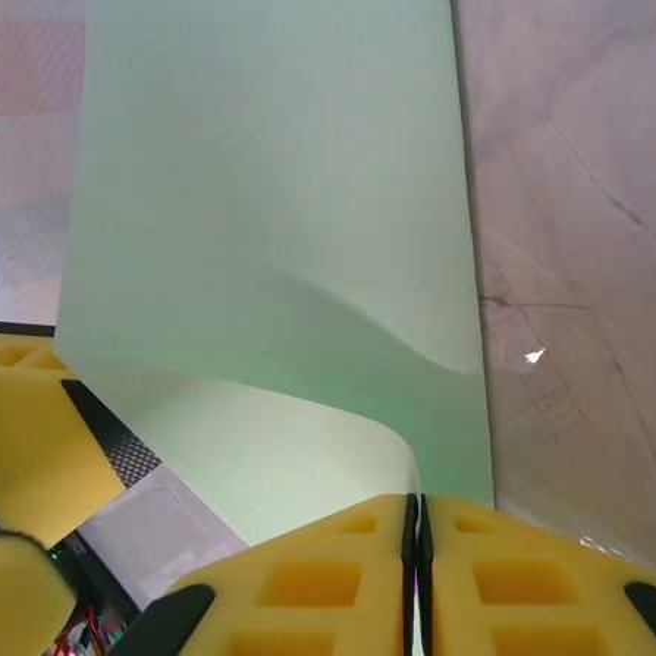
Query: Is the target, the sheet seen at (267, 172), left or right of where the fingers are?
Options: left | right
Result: left
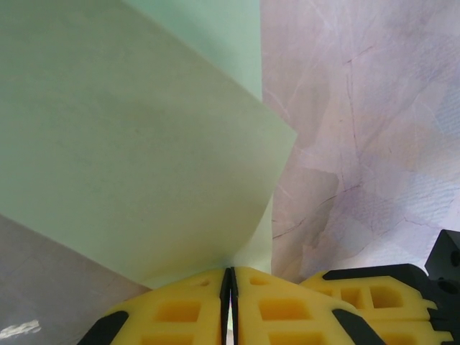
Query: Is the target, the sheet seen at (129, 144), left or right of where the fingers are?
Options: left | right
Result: left
